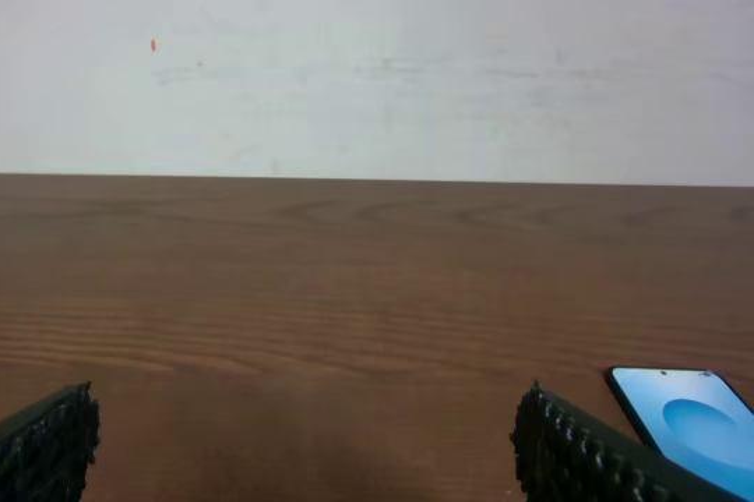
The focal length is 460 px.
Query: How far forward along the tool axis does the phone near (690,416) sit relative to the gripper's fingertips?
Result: ~140 millimetres
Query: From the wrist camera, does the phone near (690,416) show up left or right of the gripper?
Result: right
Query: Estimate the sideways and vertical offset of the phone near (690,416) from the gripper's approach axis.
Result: right: 241 millimetres, down: 147 millimetres
